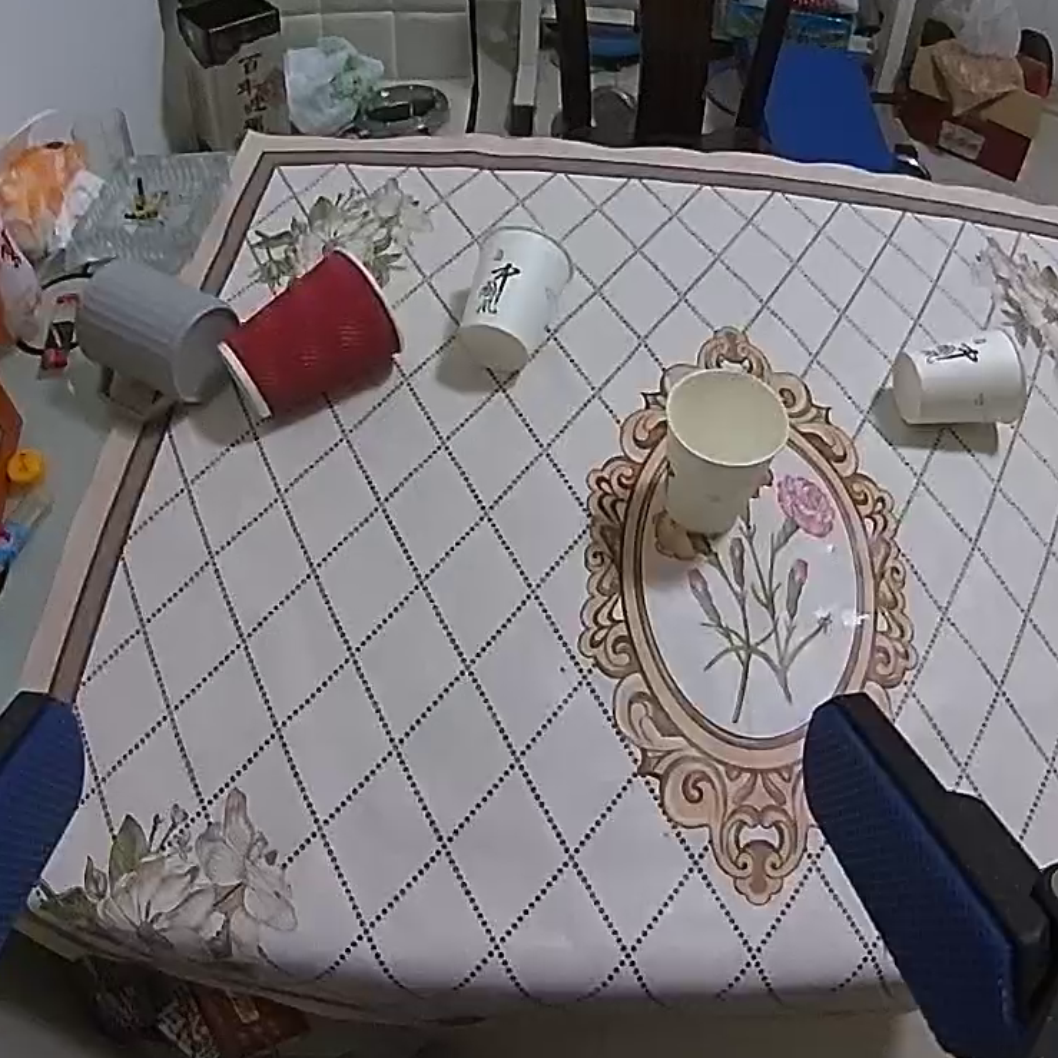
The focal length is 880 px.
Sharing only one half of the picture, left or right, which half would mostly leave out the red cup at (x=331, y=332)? Right
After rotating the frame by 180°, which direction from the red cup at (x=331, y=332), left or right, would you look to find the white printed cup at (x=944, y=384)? Left
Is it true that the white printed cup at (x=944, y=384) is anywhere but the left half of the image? Yes
